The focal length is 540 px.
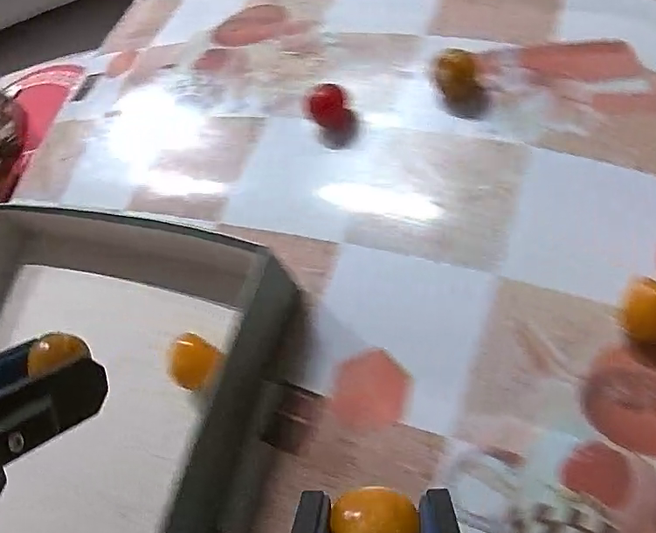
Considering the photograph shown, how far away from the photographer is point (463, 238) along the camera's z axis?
210 millimetres

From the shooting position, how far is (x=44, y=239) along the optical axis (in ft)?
0.98

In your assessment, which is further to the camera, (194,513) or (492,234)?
(492,234)

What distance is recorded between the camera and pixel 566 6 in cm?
24.8

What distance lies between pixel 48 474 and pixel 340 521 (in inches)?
7.42

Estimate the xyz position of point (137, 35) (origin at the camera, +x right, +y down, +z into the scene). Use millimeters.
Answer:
(-144, -181, 366)

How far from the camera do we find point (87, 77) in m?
0.37

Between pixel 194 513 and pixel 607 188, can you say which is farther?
pixel 607 188

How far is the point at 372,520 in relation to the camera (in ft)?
0.34

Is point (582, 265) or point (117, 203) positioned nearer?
point (582, 265)

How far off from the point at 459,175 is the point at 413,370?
0.09 metres

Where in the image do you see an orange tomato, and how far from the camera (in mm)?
(374, 529), 104 mm

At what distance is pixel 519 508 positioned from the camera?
0.529 feet

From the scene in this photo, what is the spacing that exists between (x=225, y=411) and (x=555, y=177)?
16.0 cm

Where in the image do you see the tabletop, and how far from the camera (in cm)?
(473, 266), 20.4 cm

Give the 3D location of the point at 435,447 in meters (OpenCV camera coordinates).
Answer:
(0.038, 0.064, 0.180)

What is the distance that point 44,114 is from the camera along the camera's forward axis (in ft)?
2.45

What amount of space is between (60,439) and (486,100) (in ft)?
0.85

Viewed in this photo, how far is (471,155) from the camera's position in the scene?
0.23 meters
